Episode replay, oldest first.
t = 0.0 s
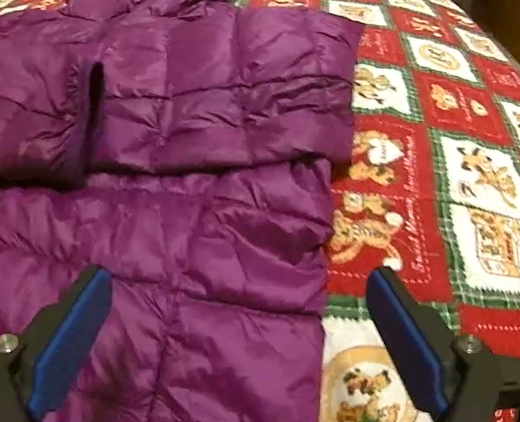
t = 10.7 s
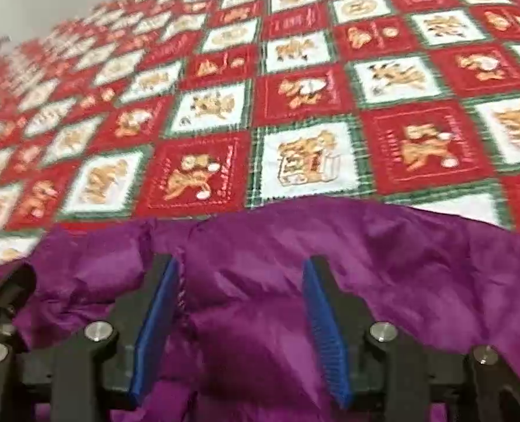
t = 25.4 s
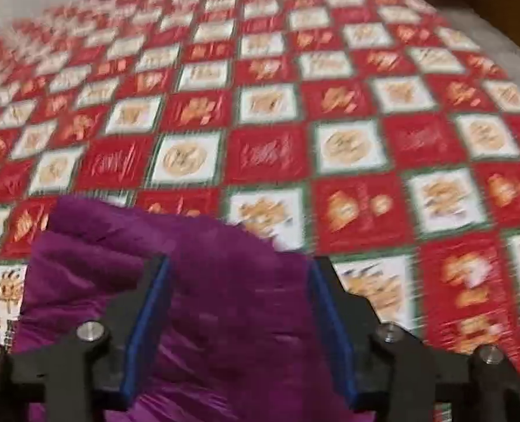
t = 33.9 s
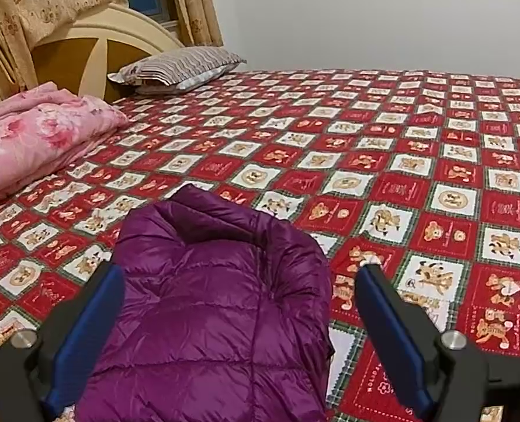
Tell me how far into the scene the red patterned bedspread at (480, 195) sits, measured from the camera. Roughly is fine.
52 centimeters

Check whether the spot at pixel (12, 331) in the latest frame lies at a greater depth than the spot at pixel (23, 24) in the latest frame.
No

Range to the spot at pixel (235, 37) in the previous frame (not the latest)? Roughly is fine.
60 centimeters

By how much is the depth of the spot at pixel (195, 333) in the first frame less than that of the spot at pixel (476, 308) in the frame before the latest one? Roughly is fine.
12 centimeters

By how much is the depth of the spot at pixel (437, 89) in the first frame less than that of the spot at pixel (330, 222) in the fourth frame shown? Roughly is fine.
24 centimeters

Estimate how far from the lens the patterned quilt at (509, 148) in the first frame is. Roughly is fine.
25 centimeters

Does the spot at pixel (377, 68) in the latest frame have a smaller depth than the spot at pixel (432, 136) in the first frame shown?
No

